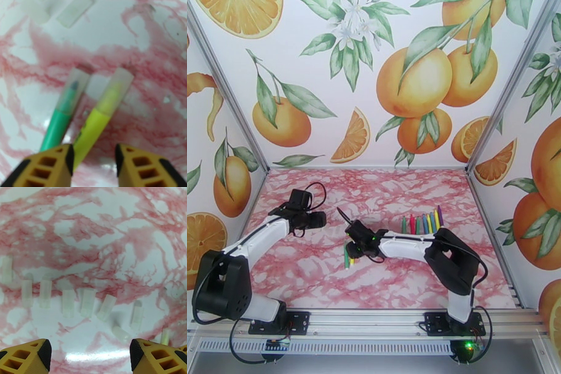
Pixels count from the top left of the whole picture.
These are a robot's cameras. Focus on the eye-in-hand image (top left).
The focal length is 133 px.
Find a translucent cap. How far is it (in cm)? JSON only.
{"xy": [120, 81], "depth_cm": 10.3}
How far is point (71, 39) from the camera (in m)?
0.112
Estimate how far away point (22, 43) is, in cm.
12.0
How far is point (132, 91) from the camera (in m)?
0.103
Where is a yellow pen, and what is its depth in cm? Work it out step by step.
Position in the image: (97, 121)
Edge pixels: (89, 114), (107, 124)
Size in the image = √((107 − 89)² + (124 − 114)²) = 21 px
Actual size ≈ 1.5 cm
Distance = focal length × actual size / size in the image = 133 × 1.5 / 21 = 9.5 cm
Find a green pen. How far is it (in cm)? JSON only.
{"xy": [58, 124], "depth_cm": 9.9}
